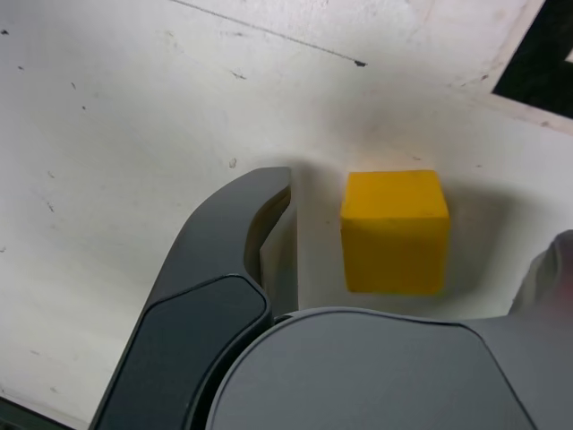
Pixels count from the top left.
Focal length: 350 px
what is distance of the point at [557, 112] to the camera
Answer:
13.3cm
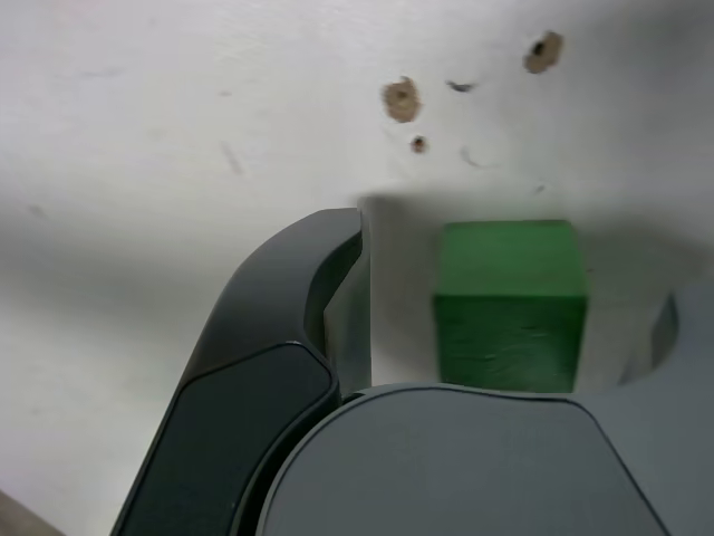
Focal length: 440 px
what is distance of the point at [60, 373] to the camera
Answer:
27.5cm
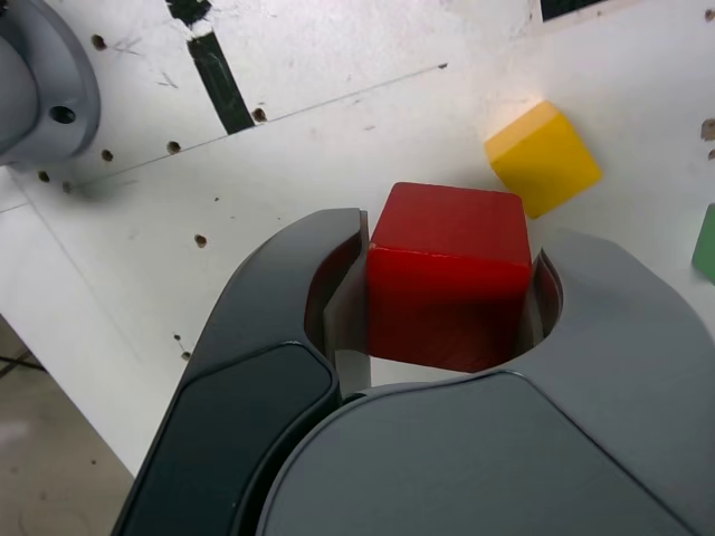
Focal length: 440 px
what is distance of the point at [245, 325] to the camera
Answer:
8.2cm
